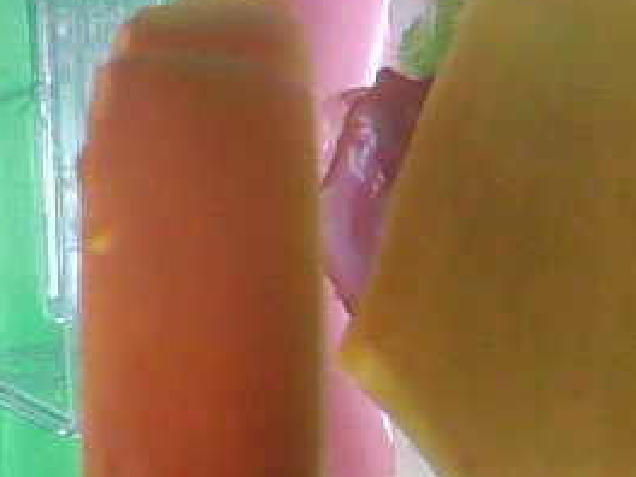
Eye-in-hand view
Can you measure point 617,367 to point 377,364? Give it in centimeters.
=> Estimated: 5.0 centimeters.
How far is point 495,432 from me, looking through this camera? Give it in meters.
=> Close to 0.189 meters.
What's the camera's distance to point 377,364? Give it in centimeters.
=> Its depth is about 21.1 centimeters.
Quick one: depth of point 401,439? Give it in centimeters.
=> It's about 24.2 centimeters away.
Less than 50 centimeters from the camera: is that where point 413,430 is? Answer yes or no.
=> Yes.
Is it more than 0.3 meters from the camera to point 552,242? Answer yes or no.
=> No.
